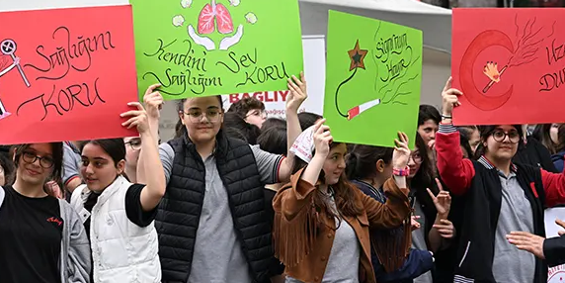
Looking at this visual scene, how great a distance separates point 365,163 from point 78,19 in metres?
1.79

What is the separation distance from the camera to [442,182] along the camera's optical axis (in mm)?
5946

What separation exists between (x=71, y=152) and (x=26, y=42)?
240 centimetres

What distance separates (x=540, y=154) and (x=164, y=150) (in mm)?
3106

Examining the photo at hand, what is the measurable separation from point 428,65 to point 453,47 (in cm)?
633

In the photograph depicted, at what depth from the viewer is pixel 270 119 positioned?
6.41 metres

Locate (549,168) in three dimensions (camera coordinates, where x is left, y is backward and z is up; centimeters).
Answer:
(-179, -717, -18)

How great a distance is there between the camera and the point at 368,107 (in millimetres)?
5304

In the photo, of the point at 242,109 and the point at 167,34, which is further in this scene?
the point at 242,109

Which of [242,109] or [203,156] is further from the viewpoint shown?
[242,109]

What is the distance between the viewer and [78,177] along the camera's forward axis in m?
6.70

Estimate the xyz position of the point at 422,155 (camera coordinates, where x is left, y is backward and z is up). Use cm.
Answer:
(-80, -611, -8)

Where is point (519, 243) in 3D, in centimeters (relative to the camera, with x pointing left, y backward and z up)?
(-114, -516, -49)

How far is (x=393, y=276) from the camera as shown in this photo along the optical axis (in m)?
5.44

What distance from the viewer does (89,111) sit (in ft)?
15.4

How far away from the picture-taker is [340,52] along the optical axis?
17.1 ft

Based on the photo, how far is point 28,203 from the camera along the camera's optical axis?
462cm

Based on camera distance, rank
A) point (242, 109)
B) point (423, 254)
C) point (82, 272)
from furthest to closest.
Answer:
point (242, 109) → point (423, 254) → point (82, 272)

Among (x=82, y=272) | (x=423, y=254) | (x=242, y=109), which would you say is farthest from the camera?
(x=242, y=109)

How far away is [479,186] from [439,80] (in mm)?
6293

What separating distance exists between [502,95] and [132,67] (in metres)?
2.07

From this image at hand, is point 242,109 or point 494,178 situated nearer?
point 494,178

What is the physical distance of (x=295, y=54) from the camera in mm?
5277
